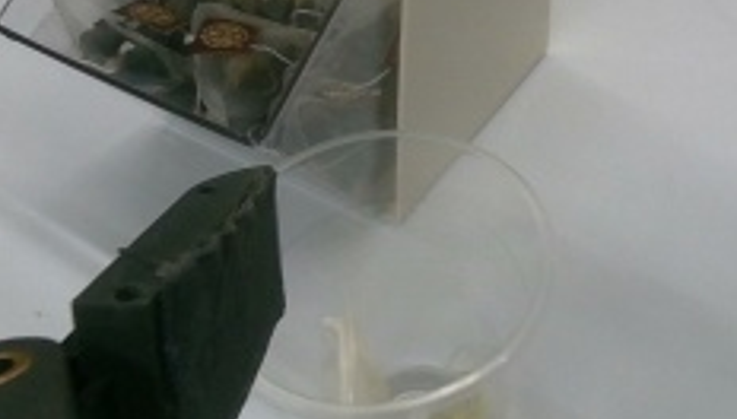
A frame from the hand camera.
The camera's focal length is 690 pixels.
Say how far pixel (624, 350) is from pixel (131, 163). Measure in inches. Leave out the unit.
8.4
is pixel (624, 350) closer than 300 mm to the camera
Yep
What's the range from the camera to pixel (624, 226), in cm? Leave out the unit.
25.0
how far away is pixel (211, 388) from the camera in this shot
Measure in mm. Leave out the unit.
80
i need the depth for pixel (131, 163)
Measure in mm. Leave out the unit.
309
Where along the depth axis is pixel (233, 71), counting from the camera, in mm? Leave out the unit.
236
